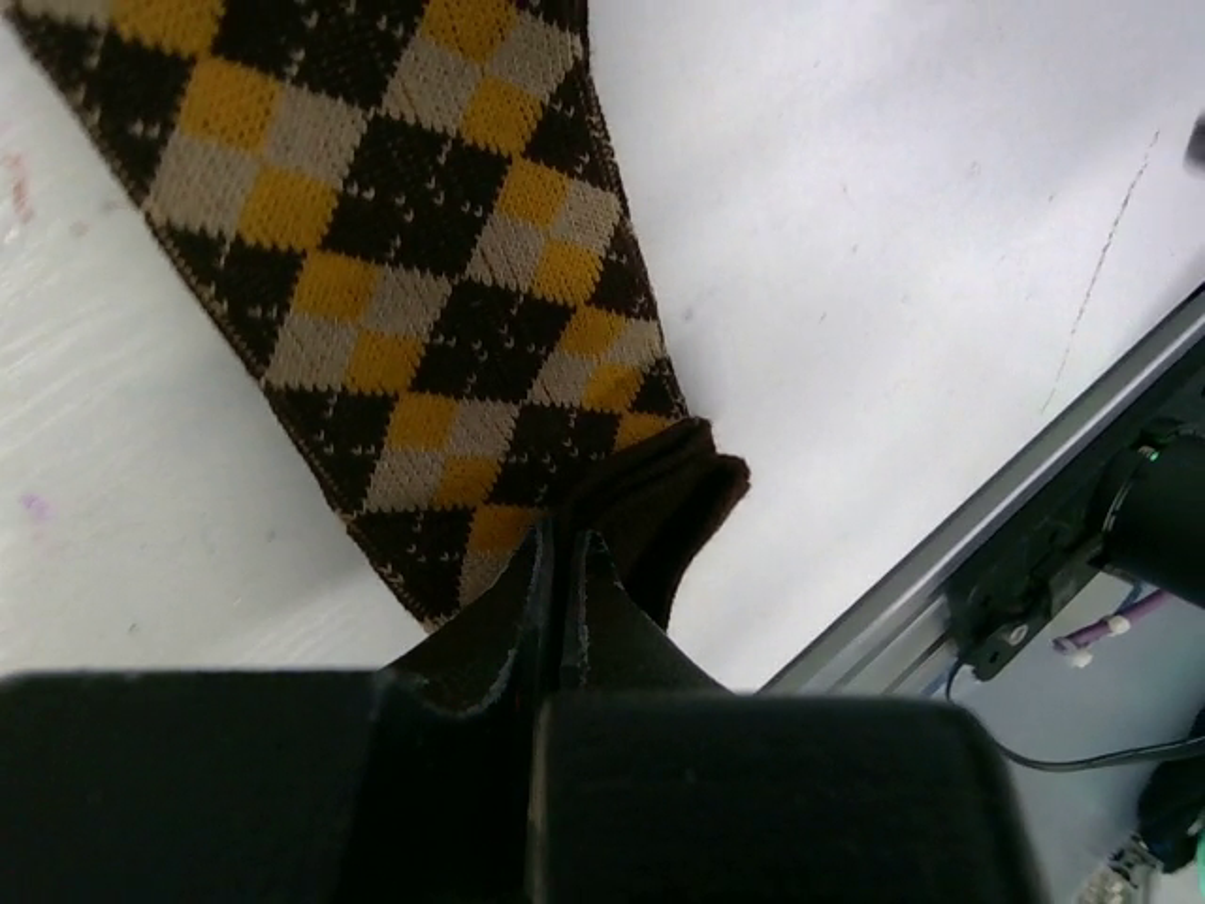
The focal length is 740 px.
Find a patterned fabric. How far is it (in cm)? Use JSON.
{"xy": [373, 179], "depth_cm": 11.5}
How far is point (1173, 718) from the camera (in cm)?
52.4
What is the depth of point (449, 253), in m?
0.13
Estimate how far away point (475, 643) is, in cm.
8.8
